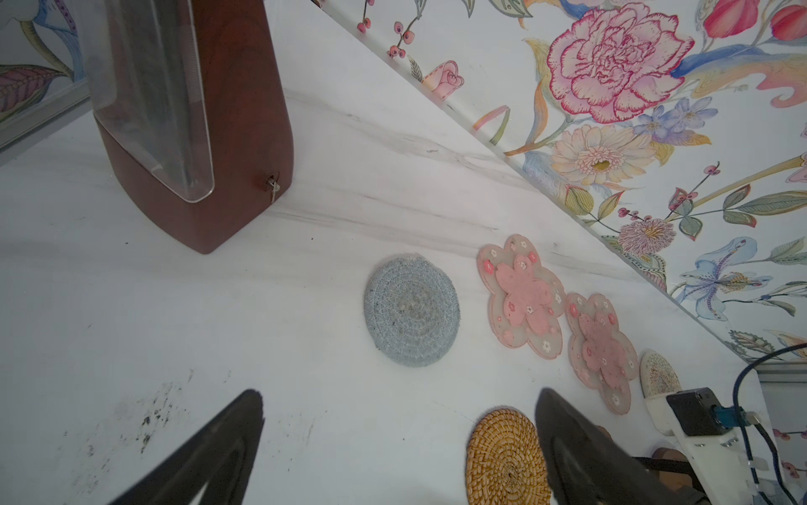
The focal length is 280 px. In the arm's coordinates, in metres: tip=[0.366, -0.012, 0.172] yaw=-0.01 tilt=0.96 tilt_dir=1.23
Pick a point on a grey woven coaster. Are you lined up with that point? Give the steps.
Grey woven coaster: pixel (410, 310)
Going straight down, the gripper lands at: (310, 394)
Gap right in the picture: about 0.089 m
Gap up in the picture: about 0.070 m
Picture right, in the arm's axes = (cos(yaw), sin(yaw)) = (cos(-0.01), sin(-0.01)) = (1.000, -0.010)
Picture up, in the arm's axes = (-sin(yaw), cos(yaw)) = (0.010, 1.000)
Move = gap right * picture right + gap up * picture up = 0.089 * (1.000, -0.010) + 0.070 * (0.010, 1.000) = (0.090, 0.069) m
Goal = tip + move = (0.366, -0.012) + (0.090, 0.069) = (0.456, 0.057) m
Distance to move = sqrt(0.090^2 + 0.069^2) = 0.113 m
Lined up (within 0.02 m)? 0.113 >= 0.02, so no
